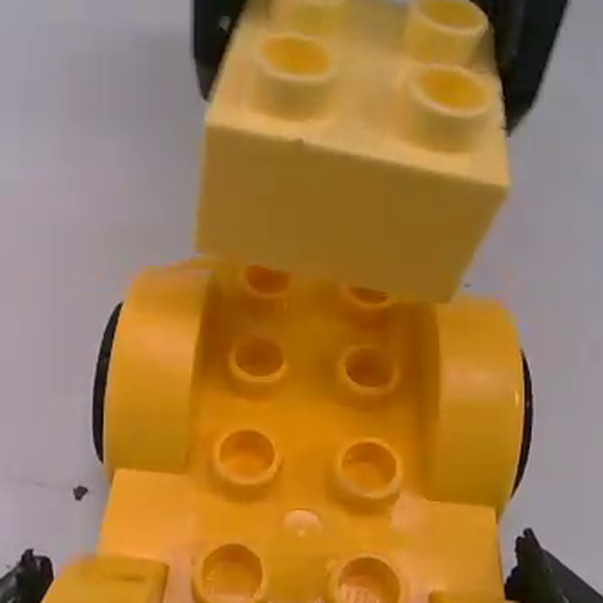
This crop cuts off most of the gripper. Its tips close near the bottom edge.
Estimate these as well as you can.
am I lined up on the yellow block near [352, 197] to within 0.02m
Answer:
No
